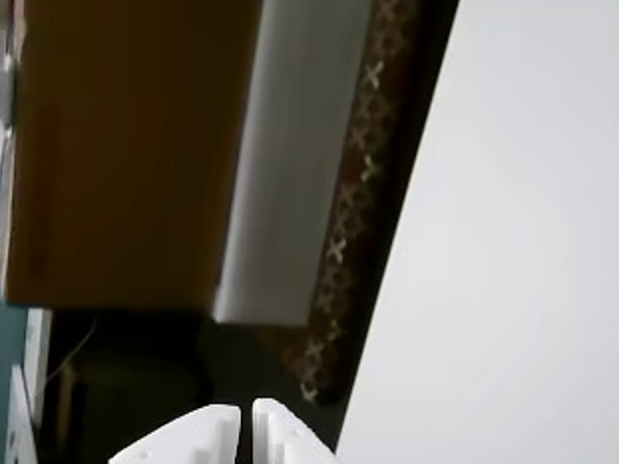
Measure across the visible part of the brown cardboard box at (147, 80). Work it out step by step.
Actual size: about 22.2 cm
Edges: (19, 72), (245, 87)
Apparent size = sqrt((245 - 19)^2 + (87 - 72)^2) = 226 px
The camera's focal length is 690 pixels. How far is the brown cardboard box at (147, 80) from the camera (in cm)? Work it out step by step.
Depth = focal length * actual size / apparent size = 690 * 22.2 / 226 = 67.8 cm
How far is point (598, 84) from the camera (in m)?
0.278
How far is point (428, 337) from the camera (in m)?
0.379
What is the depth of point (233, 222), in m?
0.741
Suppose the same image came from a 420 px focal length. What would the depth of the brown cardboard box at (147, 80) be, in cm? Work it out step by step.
Depth = focal length * actual size / apparent size = 420 * 22.2 / 226 = 41.3 cm
